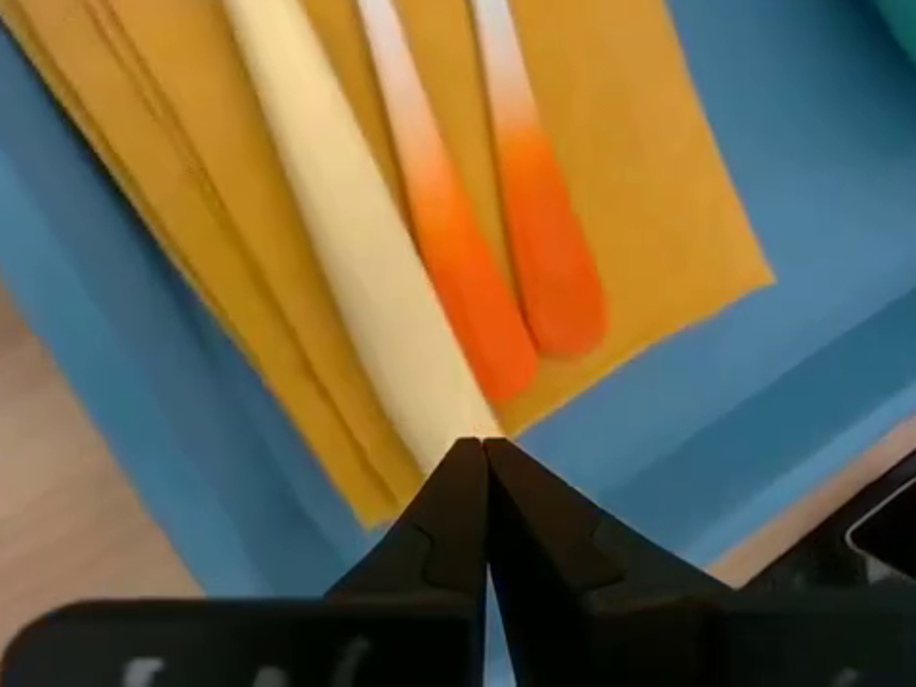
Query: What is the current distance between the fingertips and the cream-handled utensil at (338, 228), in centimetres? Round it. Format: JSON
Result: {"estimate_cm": 5}
